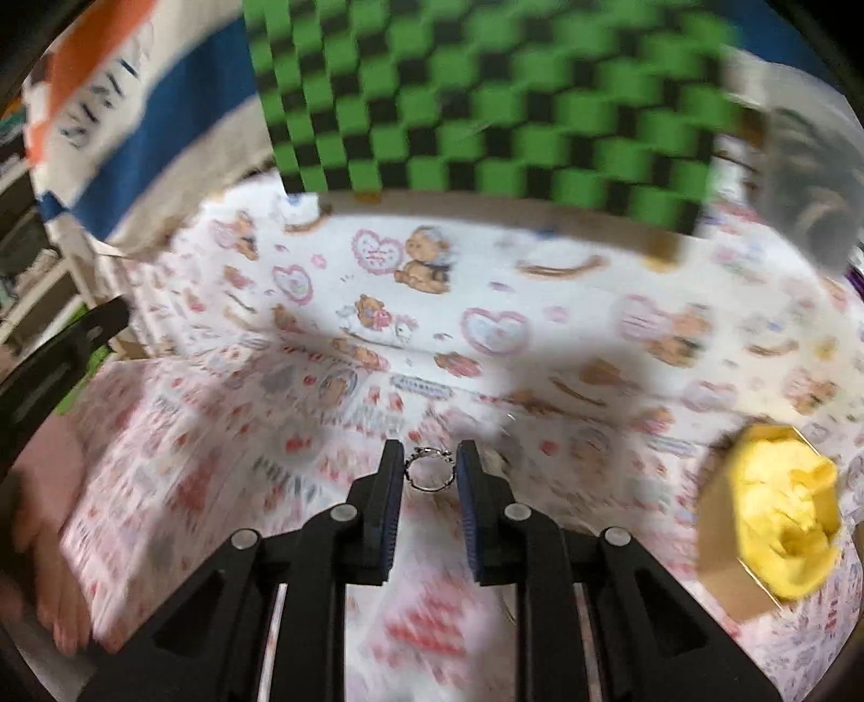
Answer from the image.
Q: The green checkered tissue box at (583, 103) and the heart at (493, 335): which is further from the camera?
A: The heart
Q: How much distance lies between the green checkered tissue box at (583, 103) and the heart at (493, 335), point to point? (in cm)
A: Approx. 11.9 centimeters
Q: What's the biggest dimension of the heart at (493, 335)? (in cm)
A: Approx. 3.5 centimeters
